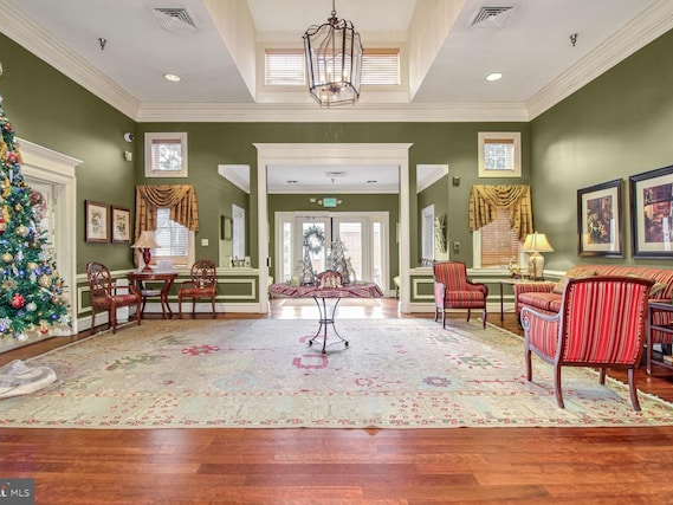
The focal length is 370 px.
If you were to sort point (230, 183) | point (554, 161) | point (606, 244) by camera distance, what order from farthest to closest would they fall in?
1. point (230, 183)
2. point (554, 161)
3. point (606, 244)

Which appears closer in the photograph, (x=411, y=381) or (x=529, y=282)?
(x=411, y=381)

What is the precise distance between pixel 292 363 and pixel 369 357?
0.79 meters

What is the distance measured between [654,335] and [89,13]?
21.1 ft

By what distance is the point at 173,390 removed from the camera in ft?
9.53

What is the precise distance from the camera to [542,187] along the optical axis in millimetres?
6104

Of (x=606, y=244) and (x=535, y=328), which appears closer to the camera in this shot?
(x=535, y=328)

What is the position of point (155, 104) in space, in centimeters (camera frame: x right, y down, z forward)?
(-307, -250, 625)

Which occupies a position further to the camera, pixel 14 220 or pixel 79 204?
pixel 79 204

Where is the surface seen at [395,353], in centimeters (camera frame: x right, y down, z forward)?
(63, 107, 397)

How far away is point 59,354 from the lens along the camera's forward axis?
154 inches

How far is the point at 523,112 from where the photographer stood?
6.41 meters

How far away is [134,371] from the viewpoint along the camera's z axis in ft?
11.0

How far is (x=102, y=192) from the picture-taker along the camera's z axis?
18.0 ft

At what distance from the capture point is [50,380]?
9.94 feet

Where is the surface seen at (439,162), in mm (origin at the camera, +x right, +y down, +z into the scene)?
(1785, -1560, 6468)

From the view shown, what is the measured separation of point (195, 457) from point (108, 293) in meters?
3.82

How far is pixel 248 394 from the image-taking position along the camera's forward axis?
2834 millimetres

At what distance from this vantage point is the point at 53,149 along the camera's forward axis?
14.8 feet

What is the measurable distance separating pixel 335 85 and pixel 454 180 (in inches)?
141

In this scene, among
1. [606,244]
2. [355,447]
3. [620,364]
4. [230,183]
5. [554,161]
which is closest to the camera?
[355,447]

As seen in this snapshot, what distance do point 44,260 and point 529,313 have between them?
419 cm

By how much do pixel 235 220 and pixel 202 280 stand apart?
357cm
